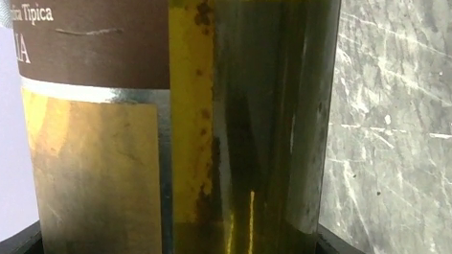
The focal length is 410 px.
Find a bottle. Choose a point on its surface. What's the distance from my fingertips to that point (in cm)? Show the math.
Where the fingertips would meet: at (189, 214), depth ≈ 14.9 cm
Bottle: at (175, 24), depth ≈ 6.6 cm
Forward = object depth - fingertip depth = 6.6 - 14.9 = -8.3 cm
Right of the fingertips ≈ 0.1 cm
Down from the fingertips ≈ -4.0 cm
Straight-line distance = √(forward² + right² + down²) = √((-8.3)² + 0.1² + (-4.0)²) = 9.2 cm
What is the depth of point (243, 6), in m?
0.068
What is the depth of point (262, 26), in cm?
7.0
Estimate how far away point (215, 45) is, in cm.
6.8
